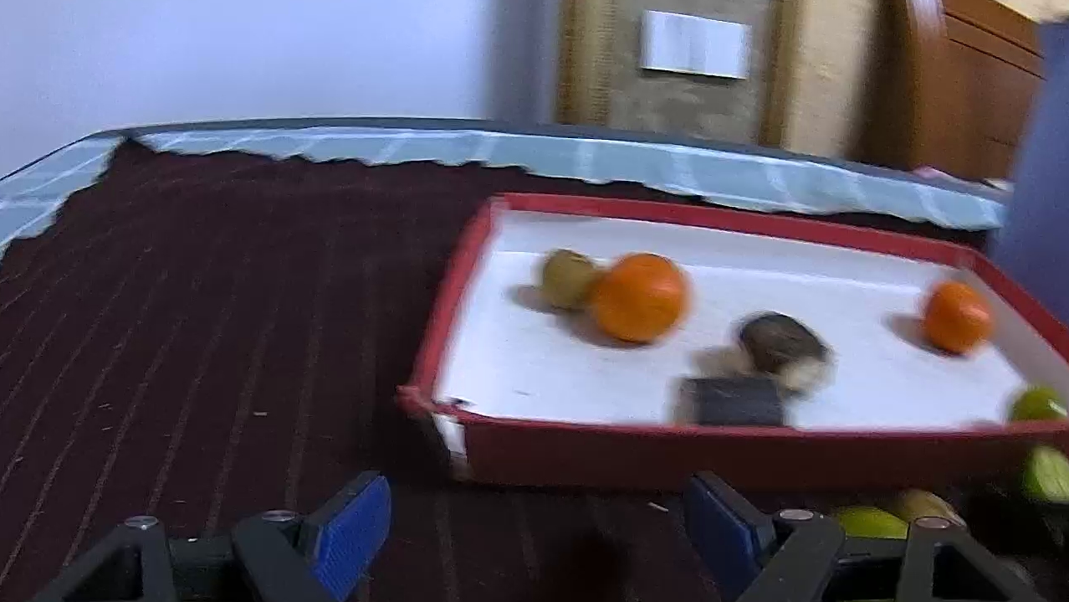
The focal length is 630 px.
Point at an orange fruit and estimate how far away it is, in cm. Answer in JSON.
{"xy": [639, 298], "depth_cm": 26.6}
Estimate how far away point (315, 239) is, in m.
0.361
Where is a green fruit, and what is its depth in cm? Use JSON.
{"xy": [1053, 479], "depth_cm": 16.7}
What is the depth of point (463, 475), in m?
0.194
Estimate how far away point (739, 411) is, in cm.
19.0
